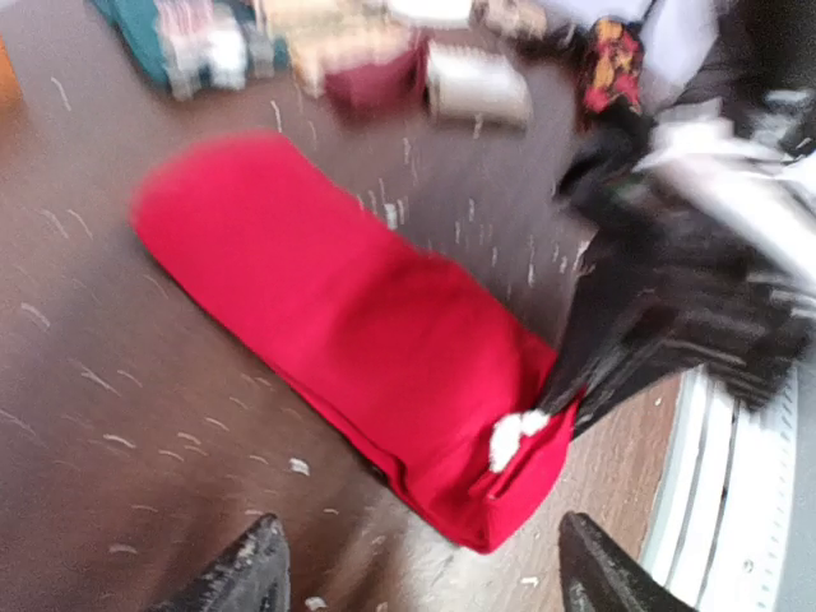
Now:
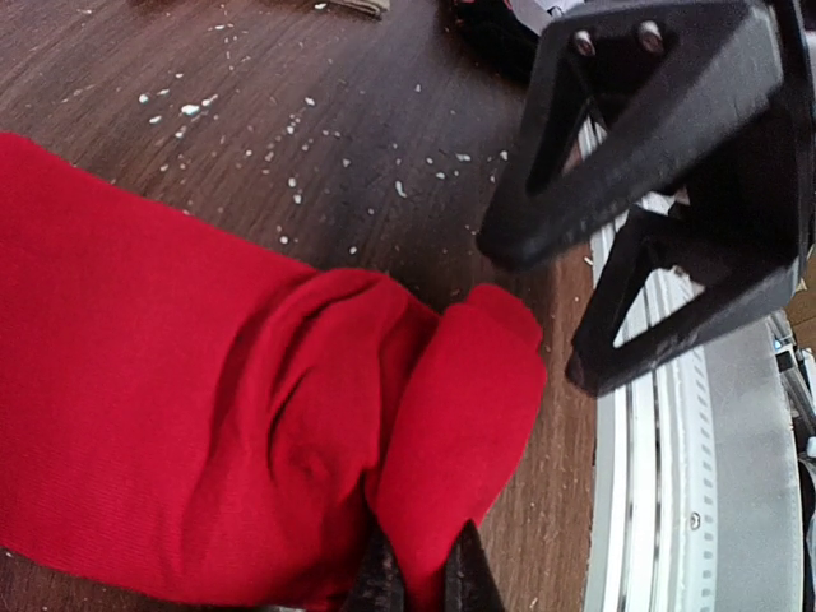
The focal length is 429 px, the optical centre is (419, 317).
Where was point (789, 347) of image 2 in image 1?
out of view
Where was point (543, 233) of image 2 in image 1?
moved
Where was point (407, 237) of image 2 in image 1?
[532, 309]
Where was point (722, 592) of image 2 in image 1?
out of view
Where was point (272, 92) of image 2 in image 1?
[446, 202]
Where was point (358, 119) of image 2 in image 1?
[506, 222]
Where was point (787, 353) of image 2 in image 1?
out of view
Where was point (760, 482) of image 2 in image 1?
out of view
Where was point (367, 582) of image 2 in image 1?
on the gripper
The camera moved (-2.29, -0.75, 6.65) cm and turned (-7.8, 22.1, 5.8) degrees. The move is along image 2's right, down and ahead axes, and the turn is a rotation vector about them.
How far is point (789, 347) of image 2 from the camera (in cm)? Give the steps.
Same point in image 1: out of view, so can't triangulate
Estimated depth ≈ 50.3 cm
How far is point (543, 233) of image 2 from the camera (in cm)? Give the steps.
Same point in image 1: it moved, so can't triangulate
Estimated depth ≈ 7.6 cm
